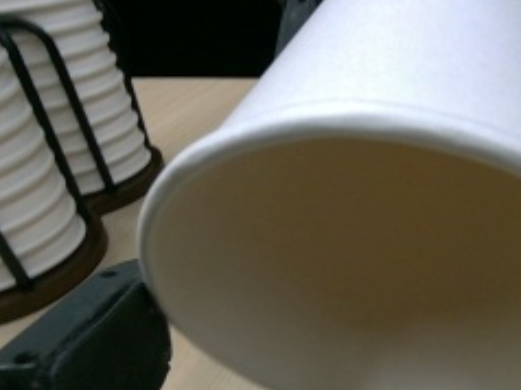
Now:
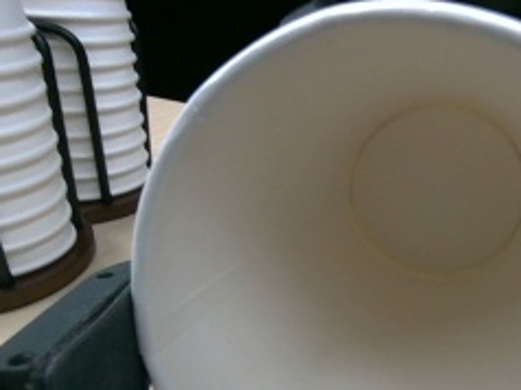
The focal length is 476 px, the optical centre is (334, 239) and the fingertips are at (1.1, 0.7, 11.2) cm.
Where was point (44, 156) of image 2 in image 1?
[35, 154]
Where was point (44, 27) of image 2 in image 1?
[6, 23]
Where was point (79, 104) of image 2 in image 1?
[60, 96]
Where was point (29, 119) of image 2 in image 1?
[10, 119]
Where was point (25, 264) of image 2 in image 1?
[40, 264]
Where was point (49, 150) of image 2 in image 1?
[38, 147]
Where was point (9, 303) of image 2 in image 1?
[33, 304]
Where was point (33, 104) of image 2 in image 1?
[10, 103]
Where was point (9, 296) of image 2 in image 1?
[31, 298]
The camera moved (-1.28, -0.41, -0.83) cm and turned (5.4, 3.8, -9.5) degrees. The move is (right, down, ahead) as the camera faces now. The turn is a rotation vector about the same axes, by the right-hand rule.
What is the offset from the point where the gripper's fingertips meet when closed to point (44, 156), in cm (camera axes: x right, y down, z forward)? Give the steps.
Match in image 1: (35, 154)
Lens distortion: small
With the camera's turn undone = (35, 154) rotated by (-5.4, -3.8, 9.5) degrees = (10, 145)
Shift in x = 10 − 44 = -34 px
Pixels from centre = 10 − 334 = -324 px
Depth = (focal length × move right − pixels from centre × move ahead) / shift = (476 × (-1.28) − (-324) × (-0.83)) / (-34) = (-609.28 − 268.92) / (-34) = -878.2 / (-34) = 25.8 cm
Right of the camera ≈ -15.9 cm
Down from the camera ≈ -4.6 cm
From the fingertips = (right, down, depth) − fingertips = (-15.9, -4.6, 25.8) − (1.1, 0.7, 11.2) = (-17.0, -5.3, 14.6) cm
Between the fingers? no
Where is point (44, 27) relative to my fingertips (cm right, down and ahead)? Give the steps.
Match in image 1: (6, 23)
Lens distortion: small
With the camera's turn undone = (6, 23) rotated by (-5.4, -3.8, 9.5) degrees = (11, 13)
Shift in x = 11 − 44 = -33 px
Pixels from centre = 11 − 334 = -323 px
Depth = (focal length × move right − pixels from centre × move ahead) / shift = (476 × (-1.28) − (-323) × (-0.83)) / (-33) = (-609.28 − 268.09) / (-33) = -877.37 / (-33) = 26.6 cm
Right of the camera ≈ -16.4 cm
Down from the camera ≈ -12.0 cm
From the fingertips = (right, down, depth) − fingertips = (-16.4, -12.0, 26.6) − (1.1, 0.7, 11.2) = (-17.5, -12.7, 15.4) cm
Between the fingers? no
